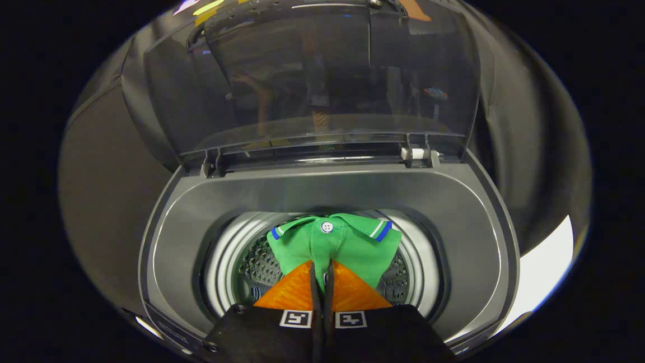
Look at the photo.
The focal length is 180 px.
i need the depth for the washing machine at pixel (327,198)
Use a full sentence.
From the look of it, the washing machine at pixel (327,198) is 0.176 m from the camera.
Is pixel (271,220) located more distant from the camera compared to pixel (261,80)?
yes
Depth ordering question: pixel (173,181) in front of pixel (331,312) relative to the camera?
no
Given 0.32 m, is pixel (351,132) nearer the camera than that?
yes
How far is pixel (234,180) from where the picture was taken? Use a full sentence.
From where the picture was taken, pixel (234,180) is about 0.160 m away.
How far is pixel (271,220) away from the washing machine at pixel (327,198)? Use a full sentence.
The washing machine at pixel (327,198) lies at a distance from pixel (271,220) of about 0.078 m.
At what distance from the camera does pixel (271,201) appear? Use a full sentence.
From the viewpoint of this photo, pixel (271,201) is 0.183 m away.
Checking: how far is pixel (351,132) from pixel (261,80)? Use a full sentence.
The distance separating pixel (351,132) and pixel (261,80) is roughly 0.097 m.
